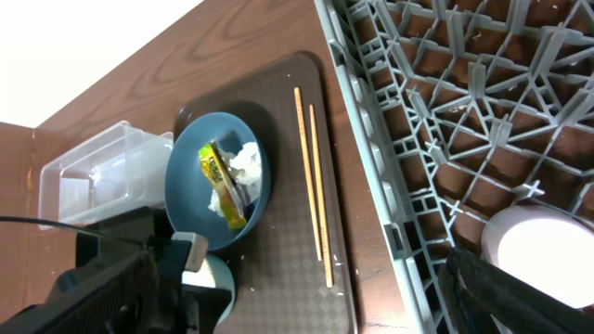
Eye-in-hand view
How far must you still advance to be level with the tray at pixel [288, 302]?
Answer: approximately 8.5 in
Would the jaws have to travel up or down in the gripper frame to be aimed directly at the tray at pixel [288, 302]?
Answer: down
